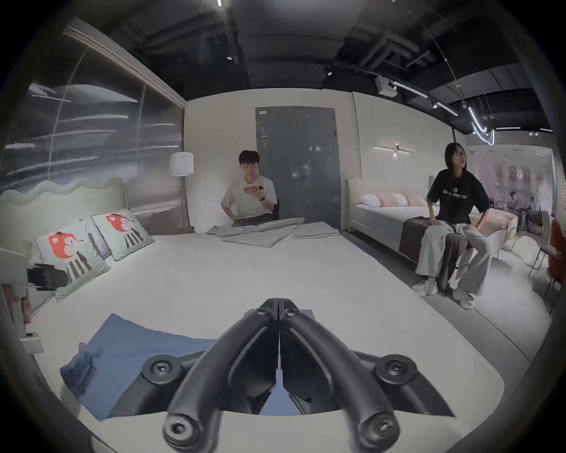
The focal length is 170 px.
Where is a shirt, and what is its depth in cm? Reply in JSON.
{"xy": [248, 206], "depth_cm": 164.5}
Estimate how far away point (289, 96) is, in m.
2.443
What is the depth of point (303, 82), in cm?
222.4
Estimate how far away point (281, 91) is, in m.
2.411
